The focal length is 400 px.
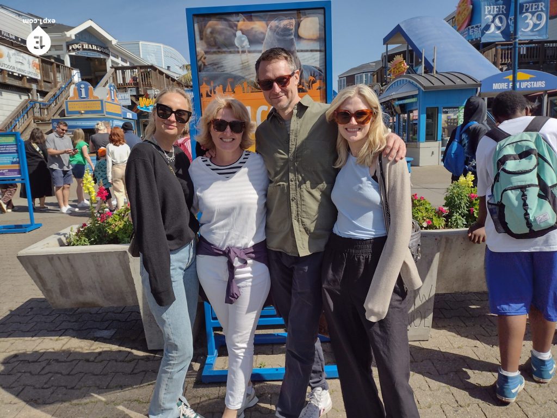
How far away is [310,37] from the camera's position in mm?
2830

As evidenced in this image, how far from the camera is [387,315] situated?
6.26ft

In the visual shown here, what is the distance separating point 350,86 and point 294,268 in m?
0.98

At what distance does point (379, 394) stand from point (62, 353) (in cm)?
258

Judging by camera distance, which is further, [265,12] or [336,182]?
[265,12]

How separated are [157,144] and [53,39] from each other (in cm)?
2849

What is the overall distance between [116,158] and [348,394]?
6.66 metres

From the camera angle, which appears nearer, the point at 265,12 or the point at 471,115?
the point at 265,12

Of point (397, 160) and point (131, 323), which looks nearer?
point (397, 160)

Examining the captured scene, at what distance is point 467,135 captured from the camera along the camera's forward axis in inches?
159

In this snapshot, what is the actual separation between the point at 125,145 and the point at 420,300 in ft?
20.9

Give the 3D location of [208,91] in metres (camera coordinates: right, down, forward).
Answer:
(-0.52, -0.87, 2.92)

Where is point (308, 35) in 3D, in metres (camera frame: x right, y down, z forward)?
(0.21, -1.23, 2.83)

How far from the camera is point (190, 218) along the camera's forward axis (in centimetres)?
218

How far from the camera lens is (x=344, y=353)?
6.84 ft

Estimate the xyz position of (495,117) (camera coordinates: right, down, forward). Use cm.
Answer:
(147, -62, 269)

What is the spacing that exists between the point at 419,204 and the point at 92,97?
1667 cm

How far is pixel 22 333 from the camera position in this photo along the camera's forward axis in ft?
12.2

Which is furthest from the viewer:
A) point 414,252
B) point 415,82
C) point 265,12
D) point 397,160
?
point 415,82

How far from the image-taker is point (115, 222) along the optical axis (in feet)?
11.6

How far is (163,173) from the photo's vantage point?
1984 mm

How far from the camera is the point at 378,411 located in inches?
83.4

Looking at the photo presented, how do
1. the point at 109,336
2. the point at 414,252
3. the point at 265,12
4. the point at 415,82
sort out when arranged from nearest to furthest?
1. the point at 414,252
2. the point at 265,12
3. the point at 109,336
4. the point at 415,82
